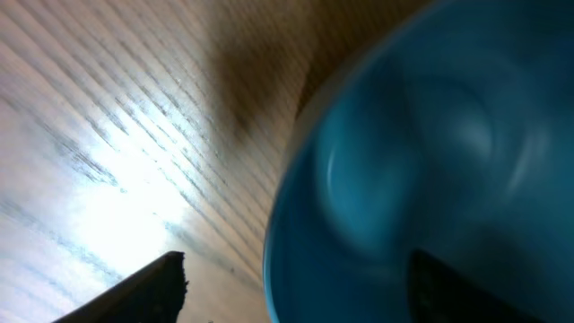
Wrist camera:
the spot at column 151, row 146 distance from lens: 127 millimeters
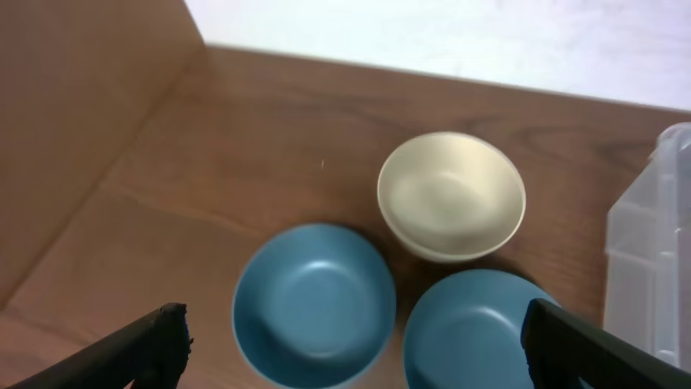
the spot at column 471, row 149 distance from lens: 448 millimeters
